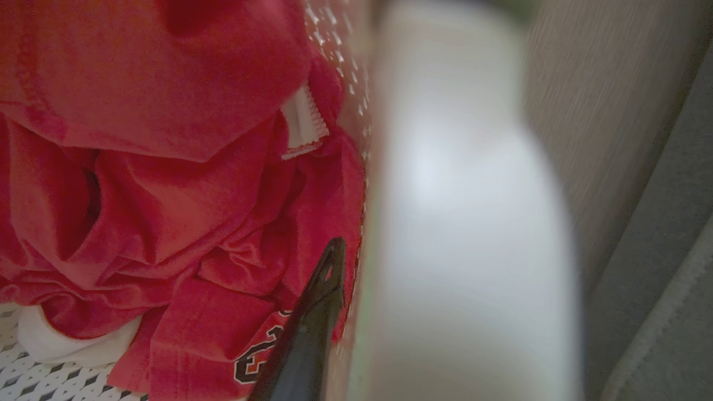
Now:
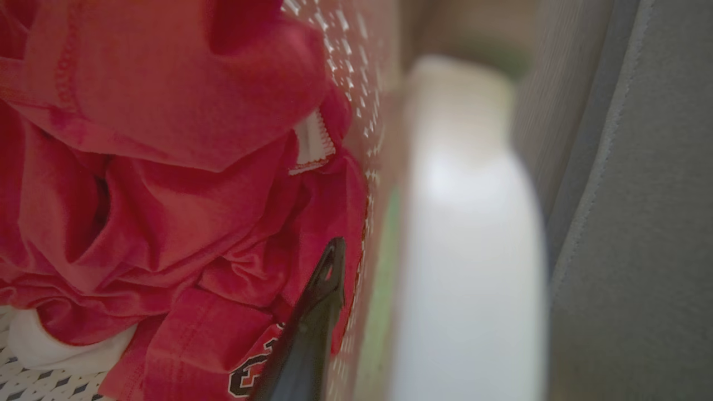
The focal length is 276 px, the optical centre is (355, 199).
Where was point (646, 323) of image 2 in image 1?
out of view
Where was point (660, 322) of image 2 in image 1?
out of view
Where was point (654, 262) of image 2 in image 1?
out of view
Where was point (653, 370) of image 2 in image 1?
out of view
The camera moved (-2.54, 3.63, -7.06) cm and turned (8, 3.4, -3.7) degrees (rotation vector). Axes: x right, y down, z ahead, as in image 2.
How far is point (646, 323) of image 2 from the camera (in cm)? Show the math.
In image 1: out of view, so can't triangulate
Estimated depth ≈ 15.2 cm
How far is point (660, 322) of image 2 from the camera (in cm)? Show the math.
In image 1: out of view, so can't triangulate
Estimated depth ≈ 14.5 cm
